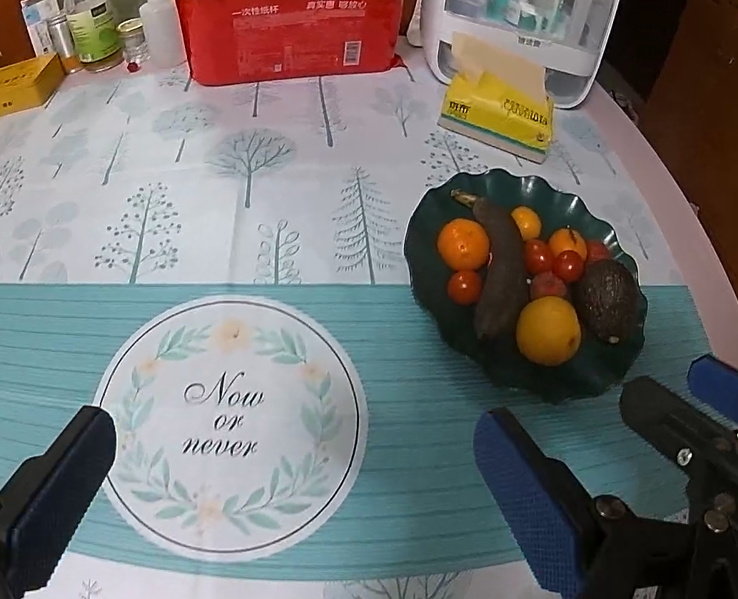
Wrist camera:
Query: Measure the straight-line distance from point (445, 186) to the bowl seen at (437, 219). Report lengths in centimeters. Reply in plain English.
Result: The distance of point (445, 186) from the bowl seen at (437, 219) is about 4.2 centimeters.
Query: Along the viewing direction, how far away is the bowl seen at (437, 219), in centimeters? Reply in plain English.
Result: Relative to the camera, the bowl seen at (437, 219) sits at a depth of 38.5 centimeters.
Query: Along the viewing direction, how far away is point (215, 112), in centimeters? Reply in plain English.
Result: Point (215, 112) is at a depth of 47.3 centimeters.
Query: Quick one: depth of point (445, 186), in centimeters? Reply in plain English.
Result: Point (445, 186) appears at a camera distance of 40.3 centimeters.
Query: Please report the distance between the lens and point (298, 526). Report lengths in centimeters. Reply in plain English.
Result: The scene depth at point (298, 526) is 25.5 centimeters.
